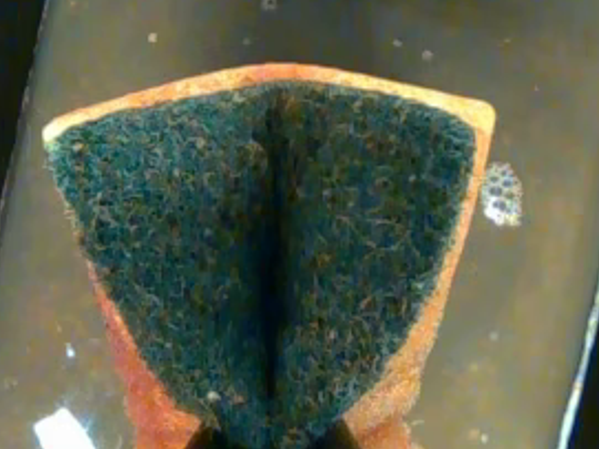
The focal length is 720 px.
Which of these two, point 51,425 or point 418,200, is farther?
point 51,425

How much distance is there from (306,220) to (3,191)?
13.2 cm

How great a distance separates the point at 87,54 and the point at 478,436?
6.11 inches

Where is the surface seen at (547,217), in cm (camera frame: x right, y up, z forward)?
(7.1, 0.2, 20.8)

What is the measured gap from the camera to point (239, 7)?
0.195 m

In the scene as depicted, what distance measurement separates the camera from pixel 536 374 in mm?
213

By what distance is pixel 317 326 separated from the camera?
0.277ft

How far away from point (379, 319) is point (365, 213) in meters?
0.013

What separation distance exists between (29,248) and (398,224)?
13.7cm

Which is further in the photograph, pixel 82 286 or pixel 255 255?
pixel 82 286

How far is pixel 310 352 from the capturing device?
8.3cm

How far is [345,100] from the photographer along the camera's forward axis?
0.095 meters

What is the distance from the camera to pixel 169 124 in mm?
93

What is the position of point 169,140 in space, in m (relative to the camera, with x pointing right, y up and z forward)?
(-0.017, 0.011, 0.092)

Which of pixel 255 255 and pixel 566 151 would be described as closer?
pixel 255 255

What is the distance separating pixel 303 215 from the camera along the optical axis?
9.0 cm

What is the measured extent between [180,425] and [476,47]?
0.499 feet

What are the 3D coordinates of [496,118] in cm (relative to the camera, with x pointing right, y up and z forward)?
(5.5, 3.0, 20.4)

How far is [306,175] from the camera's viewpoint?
0.092 meters

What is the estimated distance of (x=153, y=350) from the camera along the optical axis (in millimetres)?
82

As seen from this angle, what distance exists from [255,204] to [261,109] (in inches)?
0.54
